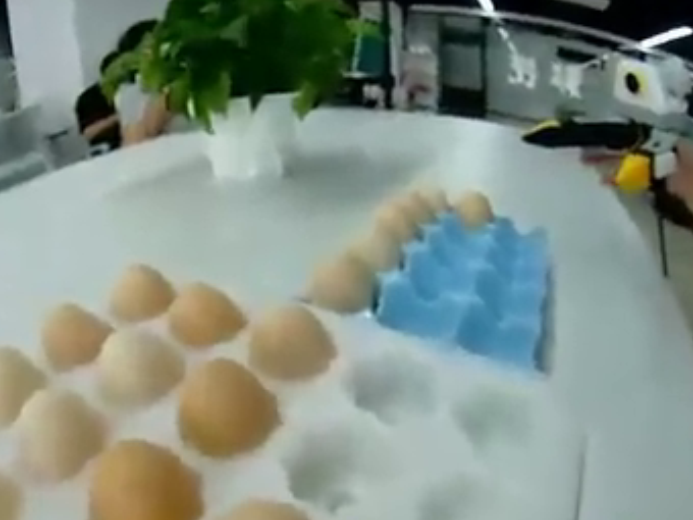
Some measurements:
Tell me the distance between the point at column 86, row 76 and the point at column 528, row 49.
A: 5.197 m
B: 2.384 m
A
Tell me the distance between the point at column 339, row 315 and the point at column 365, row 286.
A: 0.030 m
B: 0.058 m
A
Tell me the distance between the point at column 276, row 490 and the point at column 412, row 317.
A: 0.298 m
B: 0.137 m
B
